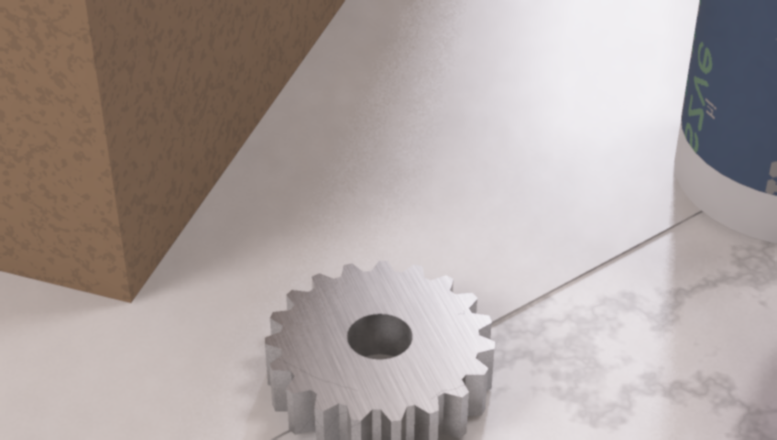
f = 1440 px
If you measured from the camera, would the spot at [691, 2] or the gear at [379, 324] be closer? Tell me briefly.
That would be the gear at [379, 324].
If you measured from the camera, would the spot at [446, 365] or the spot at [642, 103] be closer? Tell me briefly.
That would be the spot at [446, 365].
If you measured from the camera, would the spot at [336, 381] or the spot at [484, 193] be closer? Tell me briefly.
That would be the spot at [336, 381].
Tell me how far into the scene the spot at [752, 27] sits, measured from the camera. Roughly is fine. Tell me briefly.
Maybe 344 millimeters.
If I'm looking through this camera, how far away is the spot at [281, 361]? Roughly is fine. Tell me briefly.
Around 323 millimeters.
